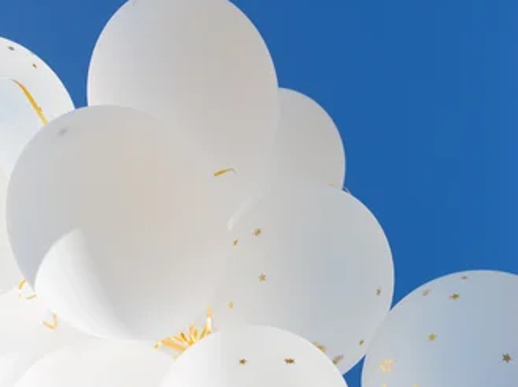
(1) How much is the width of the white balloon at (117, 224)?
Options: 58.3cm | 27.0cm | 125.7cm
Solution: 27.0cm
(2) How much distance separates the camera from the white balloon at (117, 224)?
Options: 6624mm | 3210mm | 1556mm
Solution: 1556mm
